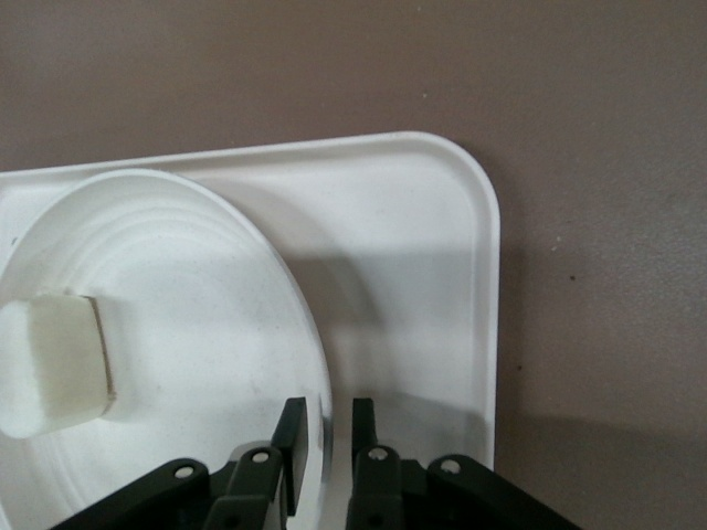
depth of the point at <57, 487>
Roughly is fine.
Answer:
0.22 meters
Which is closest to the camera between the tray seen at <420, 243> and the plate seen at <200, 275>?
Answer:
the tray
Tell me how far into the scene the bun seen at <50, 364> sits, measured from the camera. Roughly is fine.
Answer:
0.19 meters
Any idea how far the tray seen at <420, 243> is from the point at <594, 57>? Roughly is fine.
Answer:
0.09 meters
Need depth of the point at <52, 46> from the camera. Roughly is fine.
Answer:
0.25 meters
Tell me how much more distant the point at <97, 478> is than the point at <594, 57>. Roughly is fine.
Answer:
0.07 meters
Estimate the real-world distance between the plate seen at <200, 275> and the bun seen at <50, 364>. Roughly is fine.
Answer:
0.08 meters
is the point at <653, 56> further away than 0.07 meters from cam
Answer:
yes
